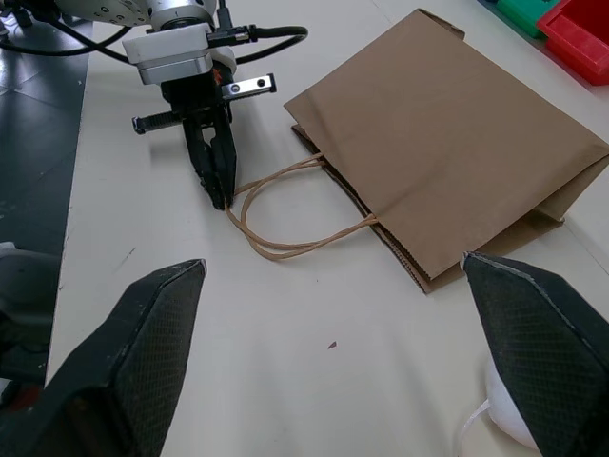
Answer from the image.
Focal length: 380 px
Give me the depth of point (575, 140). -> 24.2 cm.
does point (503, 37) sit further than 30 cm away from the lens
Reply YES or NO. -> YES.
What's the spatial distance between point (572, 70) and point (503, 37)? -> 9.6 cm.
